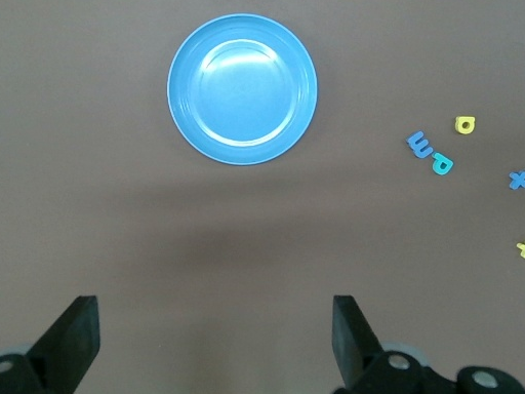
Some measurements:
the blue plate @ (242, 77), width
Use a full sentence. Side to side, the width of the blue plate @ (242, 77) is about 19.6 centimeters.
